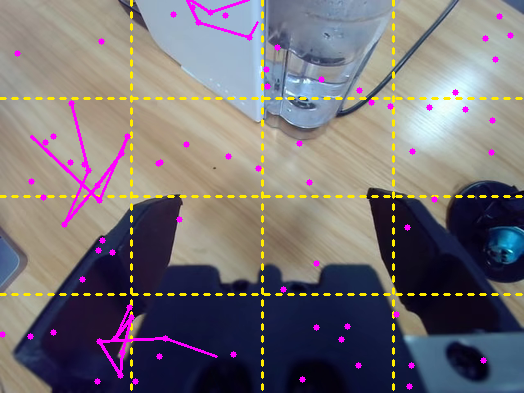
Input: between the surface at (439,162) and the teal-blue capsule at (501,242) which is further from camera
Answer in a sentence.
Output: The farther one is the surface at (439,162).
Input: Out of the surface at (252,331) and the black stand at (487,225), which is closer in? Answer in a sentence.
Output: It looks like the surface at (252,331) is nearer.
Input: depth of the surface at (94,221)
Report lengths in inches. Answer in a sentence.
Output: It's roughly 10.0 inches from the lens.
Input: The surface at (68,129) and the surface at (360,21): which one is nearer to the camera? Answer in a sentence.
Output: The surface at (360,21) is the nearer one.
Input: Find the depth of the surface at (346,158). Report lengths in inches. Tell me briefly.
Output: Close to 11.0 inches.
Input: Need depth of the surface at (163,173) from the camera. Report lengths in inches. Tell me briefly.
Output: 10.6 inches from the camera.
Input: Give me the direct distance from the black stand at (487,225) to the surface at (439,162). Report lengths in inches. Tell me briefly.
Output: About 3.3 inches.
